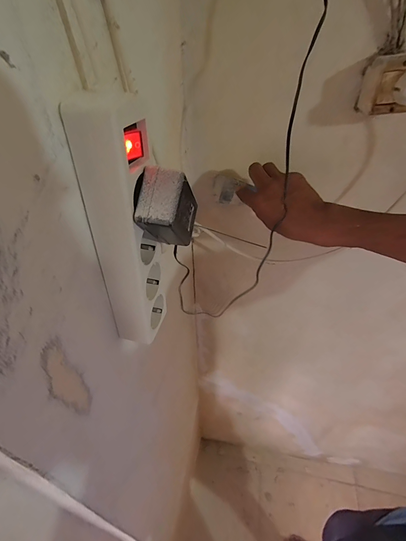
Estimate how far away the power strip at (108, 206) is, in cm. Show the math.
Edge pixels: (84, 91), (149, 344)
Physical size ≈ 23.2 cm
Size in the image = sqrt((149 - 84)^2 + (344 - 91)^2) = 261 px
Focal length ≈ 280 px
Depth = focal length * physical size / size in the image = 280 * 23.2 / 261 = 24.9 cm
